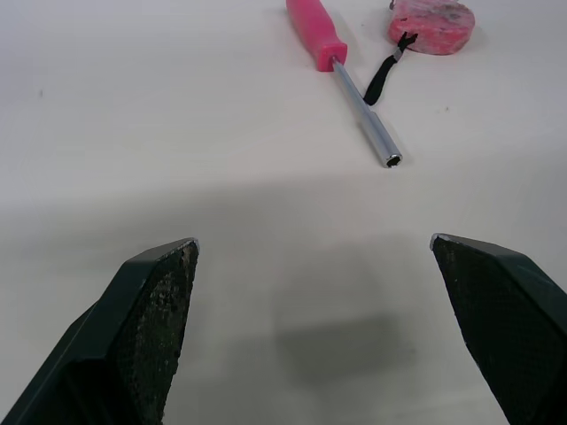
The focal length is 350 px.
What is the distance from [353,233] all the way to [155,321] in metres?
0.088

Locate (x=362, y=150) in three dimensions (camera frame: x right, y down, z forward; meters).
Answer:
(0.036, -0.029, 0.167)

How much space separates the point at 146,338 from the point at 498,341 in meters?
0.072

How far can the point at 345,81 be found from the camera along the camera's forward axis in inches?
7.63

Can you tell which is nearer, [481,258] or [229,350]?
[481,258]

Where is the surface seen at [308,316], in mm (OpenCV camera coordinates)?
(8, 36, 121)

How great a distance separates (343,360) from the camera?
11.3cm

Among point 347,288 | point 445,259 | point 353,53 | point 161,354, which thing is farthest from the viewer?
point 353,53

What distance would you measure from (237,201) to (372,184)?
0.196 feet

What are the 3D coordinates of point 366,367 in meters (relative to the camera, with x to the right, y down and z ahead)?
(0.026, 0.050, 0.111)

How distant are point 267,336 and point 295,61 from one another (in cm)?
16.3

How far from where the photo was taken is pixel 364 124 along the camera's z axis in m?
0.178

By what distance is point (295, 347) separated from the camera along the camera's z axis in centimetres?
11.5

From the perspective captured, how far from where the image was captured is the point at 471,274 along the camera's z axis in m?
0.084

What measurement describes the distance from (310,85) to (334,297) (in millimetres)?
124

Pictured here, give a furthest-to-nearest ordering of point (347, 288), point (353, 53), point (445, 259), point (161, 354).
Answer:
point (353, 53)
point (347, 288)
point (445, 259)
point (161, 354)

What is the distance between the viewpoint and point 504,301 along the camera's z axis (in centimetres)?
7.1

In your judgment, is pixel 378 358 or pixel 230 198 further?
pixel 230 198

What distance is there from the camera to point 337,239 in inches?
5.40

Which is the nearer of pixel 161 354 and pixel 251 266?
pixel 161 354

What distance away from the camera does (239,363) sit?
10.8cm

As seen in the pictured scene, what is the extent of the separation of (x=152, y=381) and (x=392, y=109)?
17.1cm

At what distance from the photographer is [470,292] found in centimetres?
8.5
